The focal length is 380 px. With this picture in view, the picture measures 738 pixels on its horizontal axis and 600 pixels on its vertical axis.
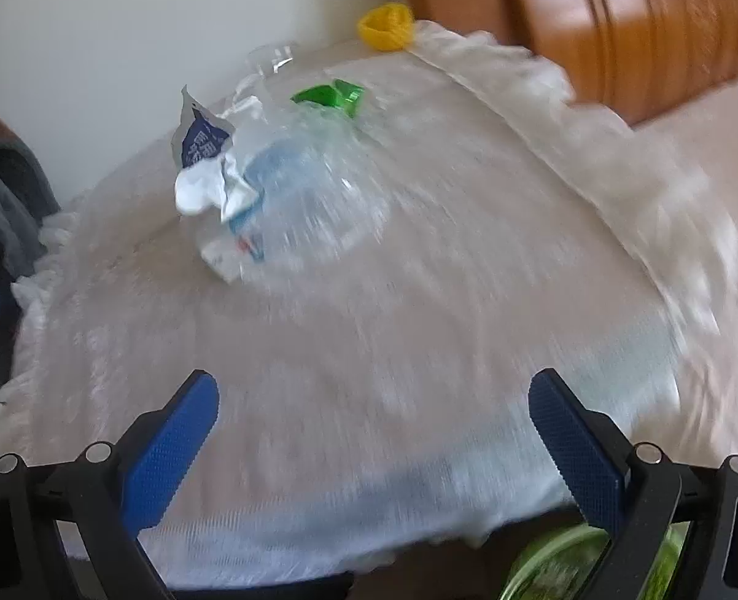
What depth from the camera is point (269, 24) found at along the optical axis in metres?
0.456

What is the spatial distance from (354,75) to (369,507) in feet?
1.467

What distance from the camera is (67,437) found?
254 mm

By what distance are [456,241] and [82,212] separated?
0.591 meters

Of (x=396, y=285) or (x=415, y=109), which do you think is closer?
(x=396, y=285)

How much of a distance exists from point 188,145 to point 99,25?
1.425 ft

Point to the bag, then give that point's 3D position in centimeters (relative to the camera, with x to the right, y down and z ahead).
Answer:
[274, 182], at (-6.0, -7.4, 22.7)

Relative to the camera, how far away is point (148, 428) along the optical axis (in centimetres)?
8.2

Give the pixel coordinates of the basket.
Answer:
(558, 594)

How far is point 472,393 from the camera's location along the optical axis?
0.635ft

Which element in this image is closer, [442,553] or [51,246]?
[51,246]

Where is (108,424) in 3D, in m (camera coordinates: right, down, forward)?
(-0.215, 0.109, 0.250)

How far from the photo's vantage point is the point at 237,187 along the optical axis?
0.228 metres

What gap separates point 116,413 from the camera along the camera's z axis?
253 mm

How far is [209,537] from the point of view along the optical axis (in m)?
0.194

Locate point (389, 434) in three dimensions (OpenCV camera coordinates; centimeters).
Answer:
(1.1, 7.3, 19.6)

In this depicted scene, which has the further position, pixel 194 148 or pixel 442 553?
pixel 442 553

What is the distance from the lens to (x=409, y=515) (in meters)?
0.197

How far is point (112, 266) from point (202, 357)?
8.37 inches
